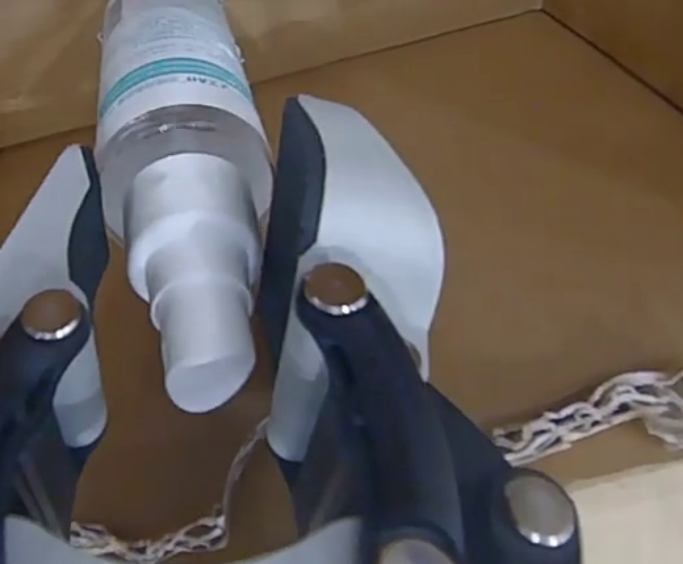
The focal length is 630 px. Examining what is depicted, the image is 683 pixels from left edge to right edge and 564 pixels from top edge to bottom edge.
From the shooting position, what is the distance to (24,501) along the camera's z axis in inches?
2.98

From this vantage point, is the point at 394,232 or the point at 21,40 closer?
the point at 394,232

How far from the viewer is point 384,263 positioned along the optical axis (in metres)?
0.095

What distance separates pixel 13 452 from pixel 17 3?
170 millimetres

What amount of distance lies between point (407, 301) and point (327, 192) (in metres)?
0.019

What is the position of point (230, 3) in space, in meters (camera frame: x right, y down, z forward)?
(-0.038, -0.092, 0.208)

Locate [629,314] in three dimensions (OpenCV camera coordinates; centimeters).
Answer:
(6.3, 0.8, 16.3)

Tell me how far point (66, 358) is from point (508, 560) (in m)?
0.054

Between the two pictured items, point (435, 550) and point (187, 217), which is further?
point (187, 217)

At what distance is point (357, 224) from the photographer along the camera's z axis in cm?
9.4

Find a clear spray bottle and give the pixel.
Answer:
[176,71]

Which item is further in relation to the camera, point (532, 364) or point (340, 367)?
point (532, 364)

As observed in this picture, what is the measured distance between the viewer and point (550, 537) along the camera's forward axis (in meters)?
0.079

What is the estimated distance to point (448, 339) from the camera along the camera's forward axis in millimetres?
164

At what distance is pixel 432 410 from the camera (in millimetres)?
82

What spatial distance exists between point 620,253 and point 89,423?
0.440ft

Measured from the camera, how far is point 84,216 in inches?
3.91

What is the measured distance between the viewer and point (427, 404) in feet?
0.269
